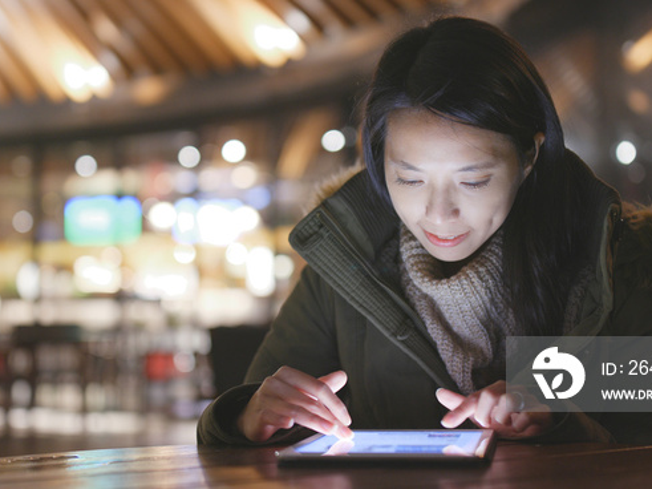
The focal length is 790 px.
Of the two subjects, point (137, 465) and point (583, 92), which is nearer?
point (137, 465)

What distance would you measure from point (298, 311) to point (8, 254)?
9711 mm

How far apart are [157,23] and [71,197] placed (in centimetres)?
349

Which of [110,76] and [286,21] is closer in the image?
[286,21]

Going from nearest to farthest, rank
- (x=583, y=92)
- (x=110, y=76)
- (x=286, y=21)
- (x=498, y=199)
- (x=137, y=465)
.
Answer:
(x=137, y=465)
(x=498, y=199)
(x=583, y=92)
(x=286, y=21)
(x=110, y=76)

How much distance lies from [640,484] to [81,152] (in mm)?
10005

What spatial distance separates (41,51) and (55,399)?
160 inches

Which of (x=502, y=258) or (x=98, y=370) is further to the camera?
(x=98, y=370)

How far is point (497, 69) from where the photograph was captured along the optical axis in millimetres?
1400

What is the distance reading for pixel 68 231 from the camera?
406 inches

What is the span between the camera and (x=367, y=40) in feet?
23.0

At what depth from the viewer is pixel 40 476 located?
39.7 inches

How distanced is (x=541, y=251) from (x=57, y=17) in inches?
286

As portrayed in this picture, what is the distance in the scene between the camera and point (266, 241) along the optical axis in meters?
9.51

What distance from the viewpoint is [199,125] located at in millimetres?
9341

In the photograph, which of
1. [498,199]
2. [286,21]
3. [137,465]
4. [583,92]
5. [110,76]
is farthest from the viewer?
[110,76]

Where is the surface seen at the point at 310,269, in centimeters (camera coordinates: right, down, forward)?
(-4, 6, 179)

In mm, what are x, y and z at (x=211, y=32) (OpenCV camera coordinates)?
(-1135, -2105, 7849)

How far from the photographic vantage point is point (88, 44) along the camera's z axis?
8016mm

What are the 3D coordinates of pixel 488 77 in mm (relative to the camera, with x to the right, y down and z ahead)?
(281, -290, 1391)

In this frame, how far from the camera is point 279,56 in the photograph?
7824 millimetres

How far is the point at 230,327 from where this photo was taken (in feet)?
10.4

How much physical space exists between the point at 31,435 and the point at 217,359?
4744 mm
